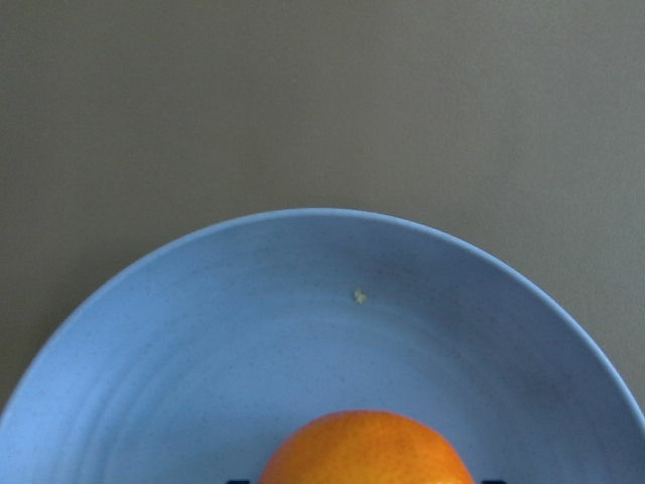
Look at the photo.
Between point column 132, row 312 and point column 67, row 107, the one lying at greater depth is point column 67, row 107.
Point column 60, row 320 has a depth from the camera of 7.5 inches.
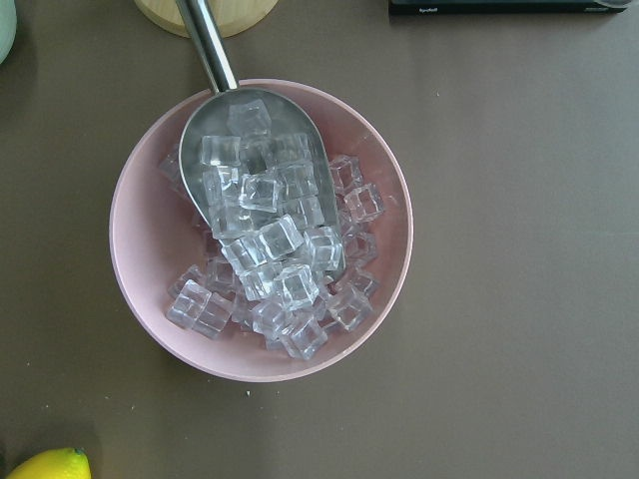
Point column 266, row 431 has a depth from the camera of 15.3 inches.
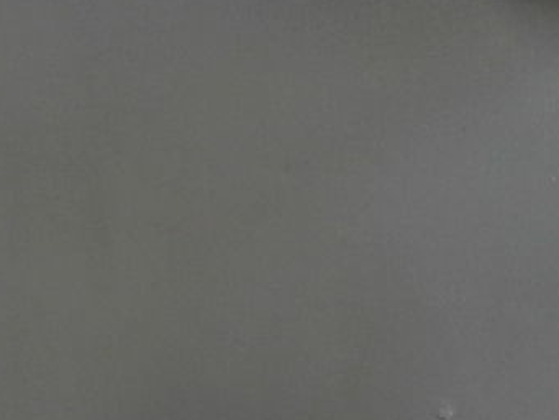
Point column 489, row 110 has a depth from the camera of 10.9 inches.
